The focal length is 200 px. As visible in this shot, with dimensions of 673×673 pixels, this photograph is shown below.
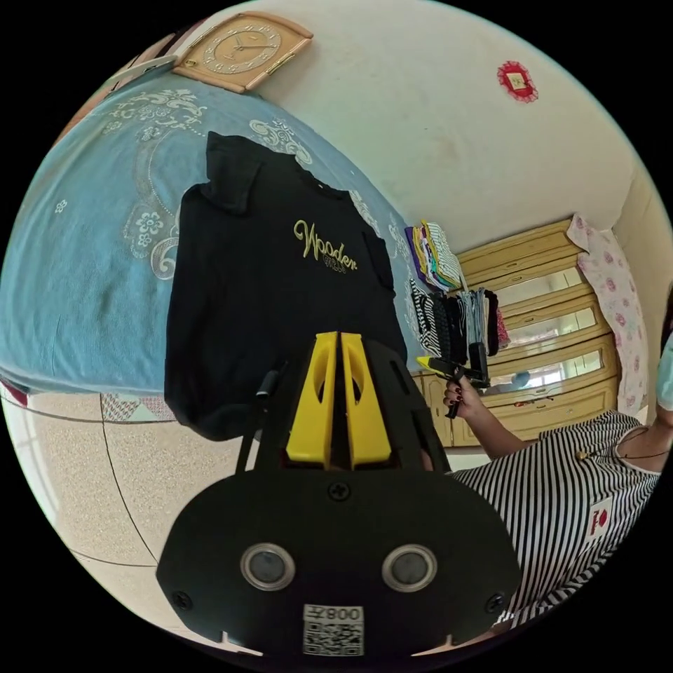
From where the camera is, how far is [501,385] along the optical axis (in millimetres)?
1382

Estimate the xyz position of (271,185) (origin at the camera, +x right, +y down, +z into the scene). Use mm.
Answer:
(-145, -337, 331)

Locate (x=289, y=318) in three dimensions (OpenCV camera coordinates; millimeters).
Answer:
(-81, -38, 312)

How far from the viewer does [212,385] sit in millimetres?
194

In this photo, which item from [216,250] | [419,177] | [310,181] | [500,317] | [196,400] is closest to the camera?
[196,400]

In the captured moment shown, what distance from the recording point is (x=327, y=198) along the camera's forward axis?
0.490m

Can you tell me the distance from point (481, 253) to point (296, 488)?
216.4 cm

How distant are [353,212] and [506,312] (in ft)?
5.338

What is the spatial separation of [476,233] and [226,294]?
6.487 feet

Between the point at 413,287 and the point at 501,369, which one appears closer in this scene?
the point at 413,287

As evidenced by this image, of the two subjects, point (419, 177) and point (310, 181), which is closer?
point (310, 181)

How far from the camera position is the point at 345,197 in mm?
554

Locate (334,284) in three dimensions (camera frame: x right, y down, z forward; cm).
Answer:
(-0.9, -12.8, 42.6)

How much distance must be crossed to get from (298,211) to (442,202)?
1229 mm

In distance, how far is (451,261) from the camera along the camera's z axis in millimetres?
1129

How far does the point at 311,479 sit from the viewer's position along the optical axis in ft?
0.163

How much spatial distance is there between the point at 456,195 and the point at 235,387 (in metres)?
1.569

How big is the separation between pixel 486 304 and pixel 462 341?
251 mm

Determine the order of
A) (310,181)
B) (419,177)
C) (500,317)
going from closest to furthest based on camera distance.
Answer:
(310,181) → (419,177) → (500,317)

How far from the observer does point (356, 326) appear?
45.7 centimetres

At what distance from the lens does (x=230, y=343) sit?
22.6 cm

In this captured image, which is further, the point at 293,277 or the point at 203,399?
the point at 293,277

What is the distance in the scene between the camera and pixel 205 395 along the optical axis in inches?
7.20
